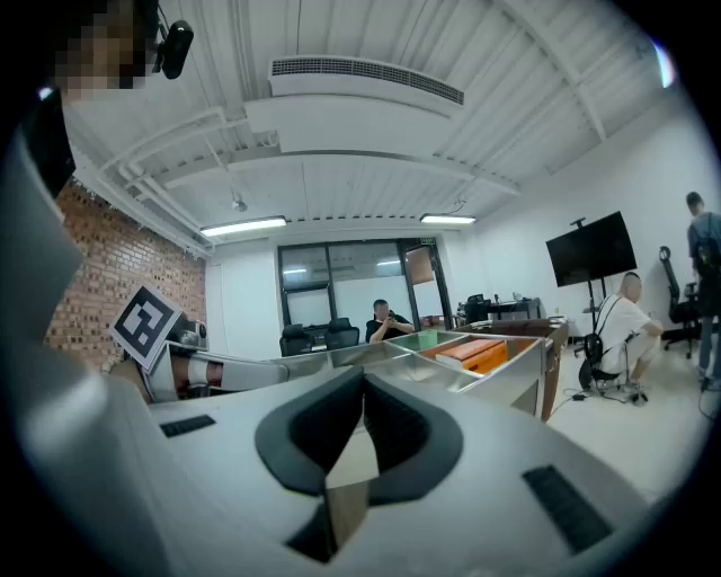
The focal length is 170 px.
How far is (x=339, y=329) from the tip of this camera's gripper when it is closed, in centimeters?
214.6

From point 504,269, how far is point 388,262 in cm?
229.8

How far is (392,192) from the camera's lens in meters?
2.357

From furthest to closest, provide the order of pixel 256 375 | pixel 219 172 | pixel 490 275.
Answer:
pixel 490 275 > pixel 219 172 > pixel 256 375

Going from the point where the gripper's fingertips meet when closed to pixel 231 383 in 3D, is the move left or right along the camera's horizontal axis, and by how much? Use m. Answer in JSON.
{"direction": "left", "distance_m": 0.116}

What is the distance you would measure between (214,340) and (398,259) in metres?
3.769

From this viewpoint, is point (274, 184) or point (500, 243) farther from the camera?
point (500, 243)

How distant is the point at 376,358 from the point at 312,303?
2.595 metres

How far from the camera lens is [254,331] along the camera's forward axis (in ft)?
7.912

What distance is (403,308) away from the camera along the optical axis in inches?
131.20

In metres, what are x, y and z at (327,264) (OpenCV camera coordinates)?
(-0.664, -0.364, 3.151)

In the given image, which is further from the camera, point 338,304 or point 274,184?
point 338,304

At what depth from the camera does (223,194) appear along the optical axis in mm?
1674

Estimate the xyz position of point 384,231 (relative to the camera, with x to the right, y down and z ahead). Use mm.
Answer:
(436, -1010, 3194)

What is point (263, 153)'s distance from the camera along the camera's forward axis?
1235 millimetres

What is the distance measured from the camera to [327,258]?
10.379 ft

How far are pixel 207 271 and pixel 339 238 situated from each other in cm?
252.0

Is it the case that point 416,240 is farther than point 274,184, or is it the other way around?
point 416,240

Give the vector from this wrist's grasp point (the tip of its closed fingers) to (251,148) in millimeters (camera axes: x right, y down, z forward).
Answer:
(-1080, -1385, 1112)

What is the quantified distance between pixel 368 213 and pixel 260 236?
194.8cm

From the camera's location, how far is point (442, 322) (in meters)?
3.462

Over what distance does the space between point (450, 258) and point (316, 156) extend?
9.911 feet

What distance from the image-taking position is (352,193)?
2286mm

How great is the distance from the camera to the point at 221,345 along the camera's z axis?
222.9 cm

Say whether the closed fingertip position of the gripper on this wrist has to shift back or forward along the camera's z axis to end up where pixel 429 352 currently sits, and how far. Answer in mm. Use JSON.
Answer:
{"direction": "forward", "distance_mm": 305}

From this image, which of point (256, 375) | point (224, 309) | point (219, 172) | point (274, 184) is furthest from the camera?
point (224, 309)

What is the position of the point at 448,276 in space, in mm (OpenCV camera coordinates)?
(1811, -142, 3311)
